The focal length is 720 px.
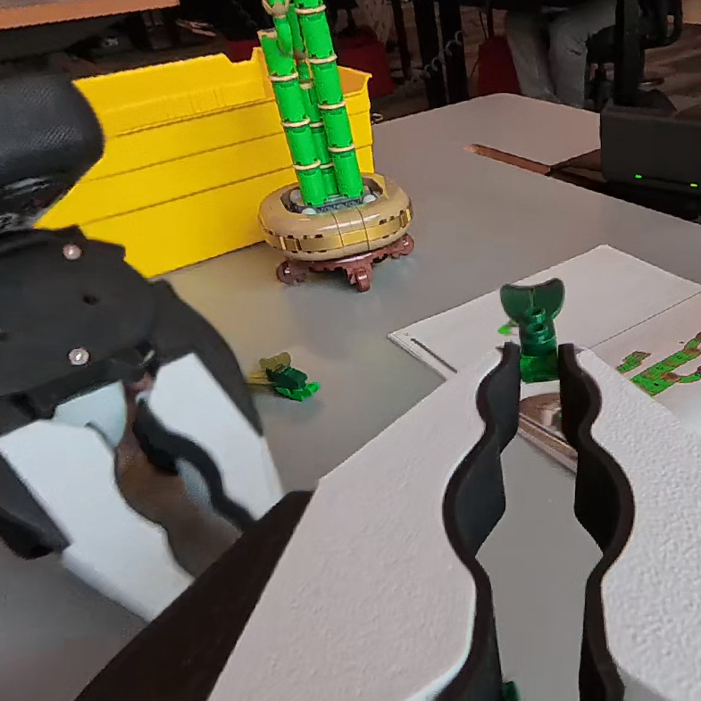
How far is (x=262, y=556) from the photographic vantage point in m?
0.090

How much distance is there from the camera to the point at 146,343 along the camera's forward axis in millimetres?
296

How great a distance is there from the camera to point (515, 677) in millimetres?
227

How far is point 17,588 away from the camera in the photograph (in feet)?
1.073

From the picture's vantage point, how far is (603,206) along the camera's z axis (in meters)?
0.560

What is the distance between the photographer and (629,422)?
0.328ft
